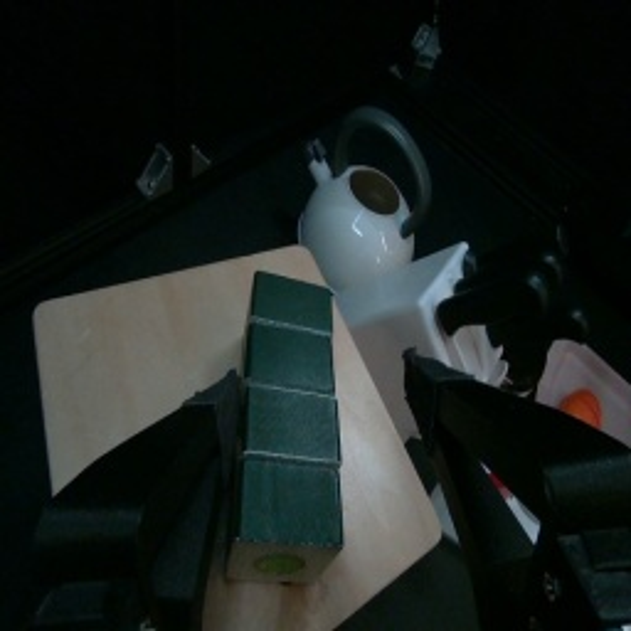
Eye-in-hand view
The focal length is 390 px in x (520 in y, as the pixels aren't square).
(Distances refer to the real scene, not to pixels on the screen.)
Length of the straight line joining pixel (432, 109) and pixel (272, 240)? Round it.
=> Best guess: 31 cm.
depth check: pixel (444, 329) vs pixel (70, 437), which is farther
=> Pixel (444, 329) is the more distant one.
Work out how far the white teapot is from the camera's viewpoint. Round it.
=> Somewhere near 32 cm.
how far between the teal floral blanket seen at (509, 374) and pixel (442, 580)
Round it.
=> This photo doesn't show any teal floral blanket.
